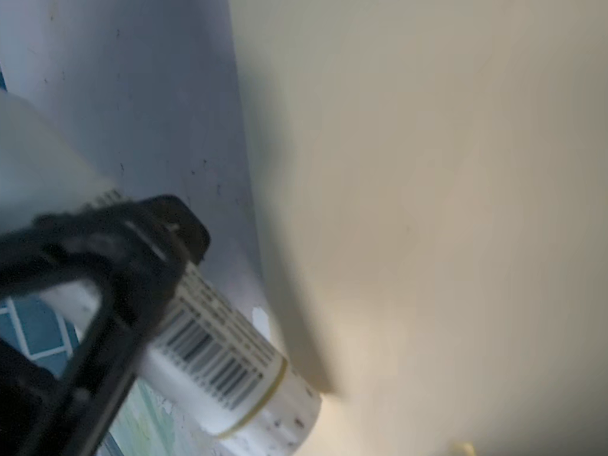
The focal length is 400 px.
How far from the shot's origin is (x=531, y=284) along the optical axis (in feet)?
0.186

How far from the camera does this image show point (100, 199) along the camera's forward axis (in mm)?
91

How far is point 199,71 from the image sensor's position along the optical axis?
0.469 feet

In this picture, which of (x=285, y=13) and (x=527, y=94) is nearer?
(x=527, y=94)

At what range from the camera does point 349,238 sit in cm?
9.2

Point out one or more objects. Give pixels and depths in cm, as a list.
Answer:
- white glue stick [224, 363]: 9.2 cm

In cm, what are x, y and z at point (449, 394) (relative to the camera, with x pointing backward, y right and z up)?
(-7.4, 2.9, -3.2)

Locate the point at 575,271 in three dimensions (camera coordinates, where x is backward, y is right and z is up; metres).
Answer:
(-0.051, 0.039, -0.005)

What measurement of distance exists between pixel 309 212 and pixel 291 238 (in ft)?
0.041

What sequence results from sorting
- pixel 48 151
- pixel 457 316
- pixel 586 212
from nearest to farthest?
1. pixel 586 212
2. pixel 457 316
3. pixel 48 151

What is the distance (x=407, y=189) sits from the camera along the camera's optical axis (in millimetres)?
75

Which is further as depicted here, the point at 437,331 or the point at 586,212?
the point at 437,331

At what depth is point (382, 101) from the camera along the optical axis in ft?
0.254

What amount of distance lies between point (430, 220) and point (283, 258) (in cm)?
5.7

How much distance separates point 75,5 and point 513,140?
0.242m

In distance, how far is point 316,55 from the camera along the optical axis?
0.301ft

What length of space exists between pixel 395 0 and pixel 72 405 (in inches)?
3.52

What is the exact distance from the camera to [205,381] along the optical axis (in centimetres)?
9.2
